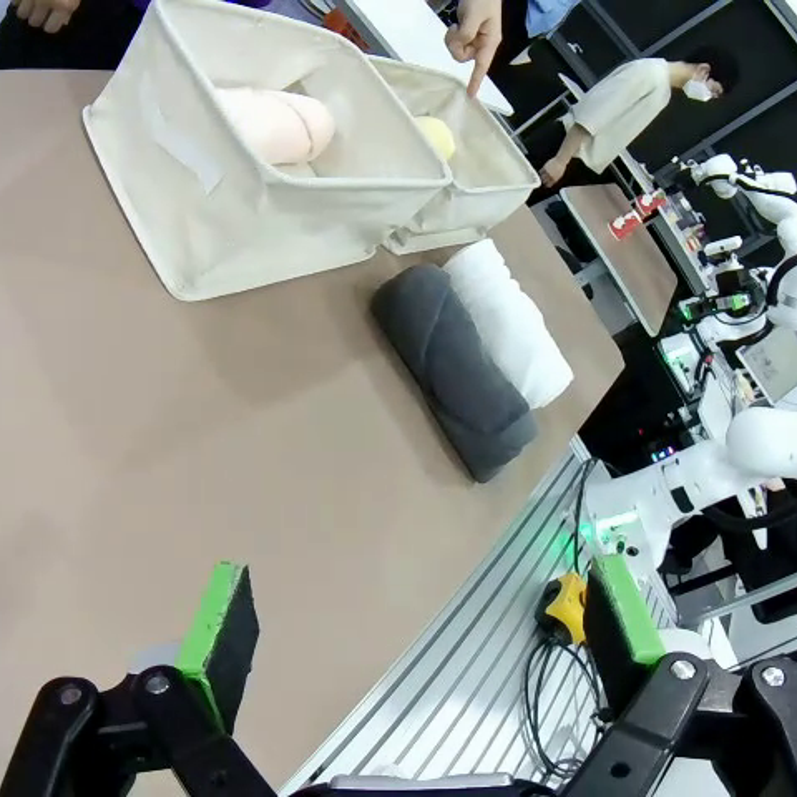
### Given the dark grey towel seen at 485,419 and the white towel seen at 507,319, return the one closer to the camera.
the dark grey towel

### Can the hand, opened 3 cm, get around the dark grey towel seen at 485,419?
no

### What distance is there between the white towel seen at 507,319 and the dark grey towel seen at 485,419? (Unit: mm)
169 mm

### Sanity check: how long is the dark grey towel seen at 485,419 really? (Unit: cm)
20.8 cm

